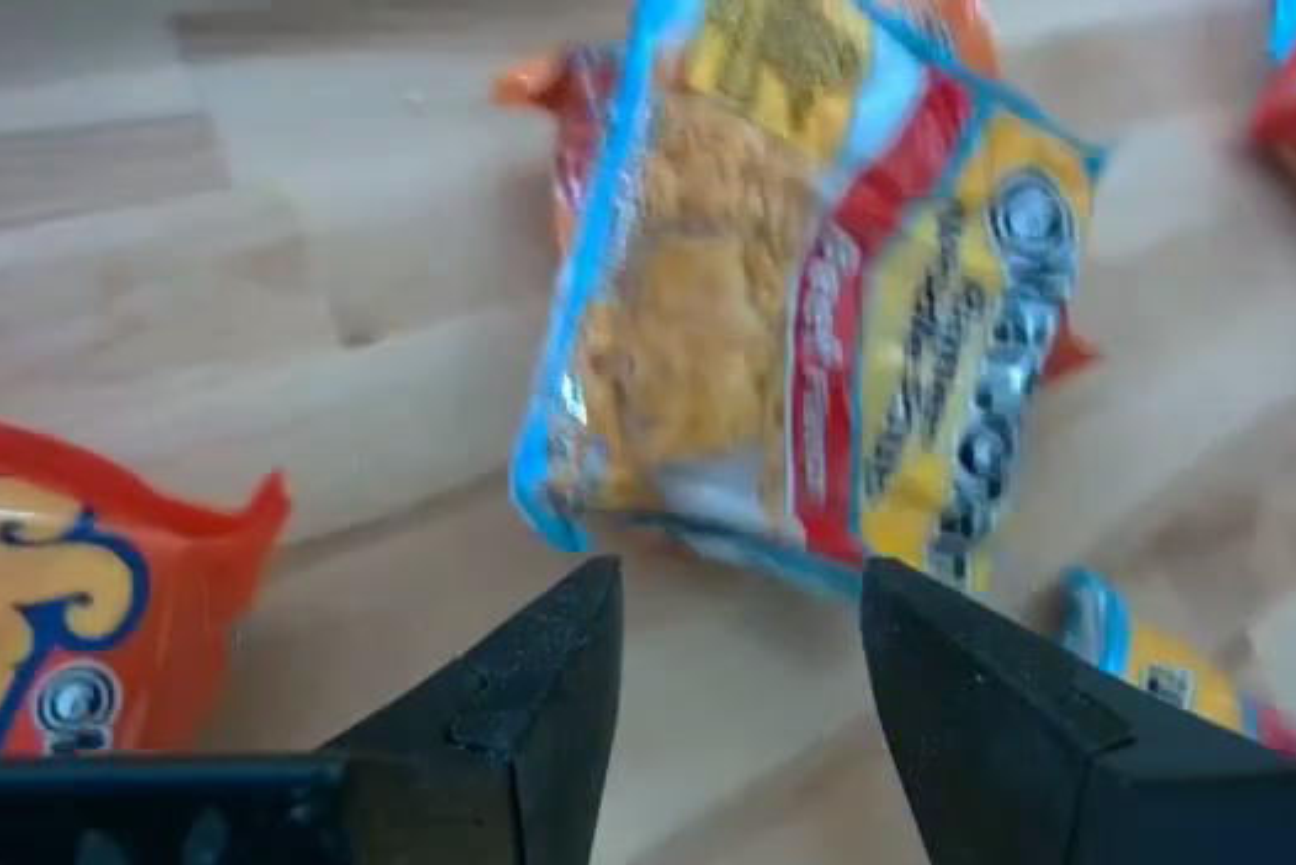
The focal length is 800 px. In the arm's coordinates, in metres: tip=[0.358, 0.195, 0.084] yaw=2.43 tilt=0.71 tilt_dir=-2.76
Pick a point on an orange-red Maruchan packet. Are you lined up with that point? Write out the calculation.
Orange-red Maruchan packet: at (65, 582)
Spot straight below the gripper: (579, 625)
Offset right in the picture ≈ -0.092 m
Offset up in the picture ≈ 0.003 m
Picture right, in the arm's axes = (cos(yaw), sin(yaw)) = (cos(2.43), sin(2.43)) = (-0.757, 0.653)
Picture up, in the arm's axes = (-sin(yaw), cos(yaw)) = (-0.653, -0.757)
Move = offset right × picture right + offset up × picture up = -0.092 × (-0.757, 0.653) + 0.003 × (-0.653, -0.757) = (0.068, -0.062) m
Goal = tip + move = (0.358, 0.195) + (0.068, -0.062) = (0.426, 0.133) m
Length of the move = √(0.068² + (-0.062)²) = 0.092 m
Lined up (within 0.02 m)? 0.092 ≥ 0.02, so no
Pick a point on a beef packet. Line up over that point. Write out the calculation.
Beef packet: at (816, 282)
Spot straight below the gripper: (579, 625)
Offset right in the picture ≈ 0.026 m
Offset up in the picture ≈ 0.060 m
Picture right, in the arm's axes = (cos(yaw), sin(yaw)) = (cos(2.43), sin(2.43)) = (-0.757, 0.653)
Picture up, in the arm's axes = (-sin(yaw), cos(yaw)) = (-0.653, -0.757)
Move = offset right × picture right + offset up × picture up = 0.026 × (-0.757, 0.653) + 0.060 × (-0.653, -0.757) = (-0.059, -0.028) m
Goal = tip + move = (0.358, 0.195) + (-0.059, -0.028) = (0.299, 0.167) m
Length of the move = √((-0.059)² + (-0.028)²) = 0.065 m
Lined up to begin with (within 0.02 m)? 0.065 ≥ 0.02, so no
